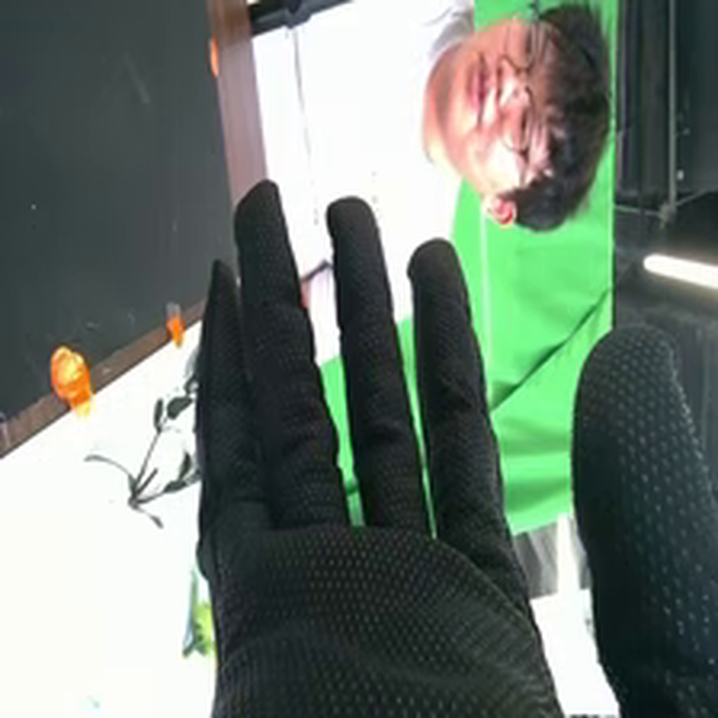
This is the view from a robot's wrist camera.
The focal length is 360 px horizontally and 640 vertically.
<question>How distant is the spot at column 684, row 171 from the dark leafy sprig at column 149, row 466?</question>
<answer>113.1 inches</answer>
<question>Estimate depth: the spot at column 4, row 524.</question>
<answer>5.2 inches</answer>
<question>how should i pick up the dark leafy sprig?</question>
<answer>pinch it gently by the stem so you don't crush or tear the leaves.</answer>
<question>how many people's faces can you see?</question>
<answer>there's just one face in view.</answer>
<question>I want to know how far the spot at column 91, row 639 is from the spot at column 43, row 88.</question>
<answer>5.6 inches</answer>
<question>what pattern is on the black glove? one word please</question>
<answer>dotted</answer>
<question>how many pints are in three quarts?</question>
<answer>six pints</answer>
